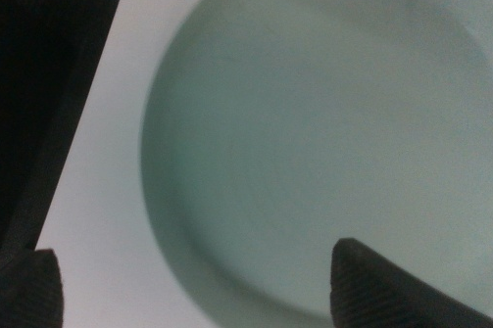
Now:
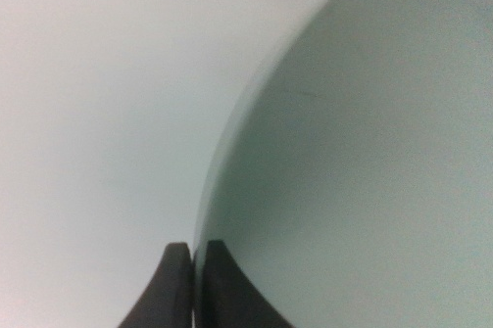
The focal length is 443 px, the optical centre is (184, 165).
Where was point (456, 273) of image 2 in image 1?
out of view
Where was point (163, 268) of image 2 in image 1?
on the gripper
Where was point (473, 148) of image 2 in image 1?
out of view
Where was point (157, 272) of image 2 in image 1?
on the gripper
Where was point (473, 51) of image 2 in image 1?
out of view
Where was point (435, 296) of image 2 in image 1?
out of view
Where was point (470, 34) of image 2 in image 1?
out of view
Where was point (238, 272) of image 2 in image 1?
on the gripper
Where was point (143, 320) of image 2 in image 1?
on the gripper
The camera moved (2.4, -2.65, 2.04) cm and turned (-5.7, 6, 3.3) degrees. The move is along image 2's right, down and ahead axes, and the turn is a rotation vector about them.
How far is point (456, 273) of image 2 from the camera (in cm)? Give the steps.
Match in image 1: out of view, so can't triangulate
Depth ≈ 19.5 cm
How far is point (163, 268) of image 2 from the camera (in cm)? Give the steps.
Match in image 1: it moves with the camera, so can't triangulate
Depth ≈ 10.2 cm
